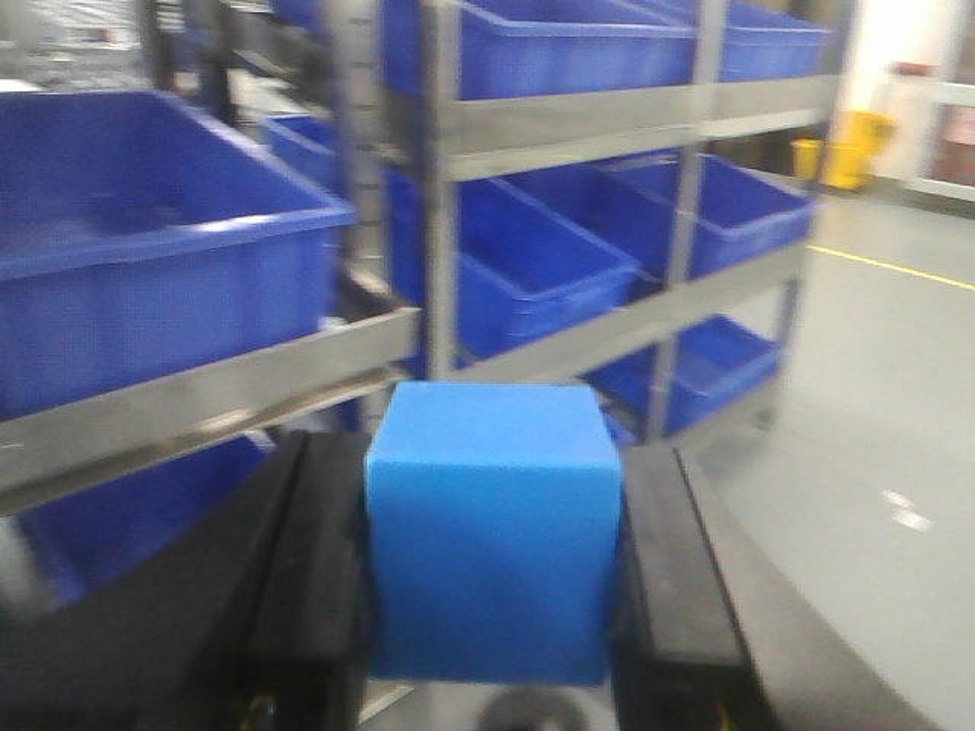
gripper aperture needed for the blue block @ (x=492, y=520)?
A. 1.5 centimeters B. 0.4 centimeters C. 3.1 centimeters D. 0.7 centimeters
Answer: C
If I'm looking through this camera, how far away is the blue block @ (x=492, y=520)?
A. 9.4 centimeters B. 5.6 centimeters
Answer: A
